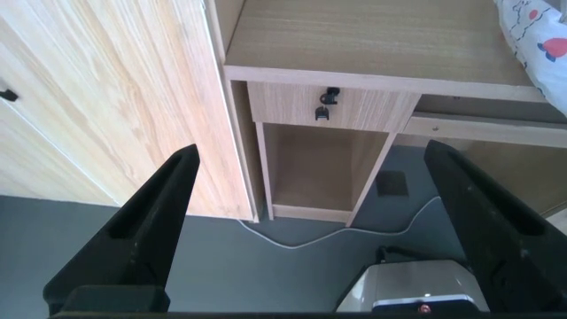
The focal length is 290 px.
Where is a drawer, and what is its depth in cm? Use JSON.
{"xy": [368, 110], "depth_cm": 52.1}
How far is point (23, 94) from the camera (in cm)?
55.5
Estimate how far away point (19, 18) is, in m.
0.417
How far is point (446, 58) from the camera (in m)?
0.459
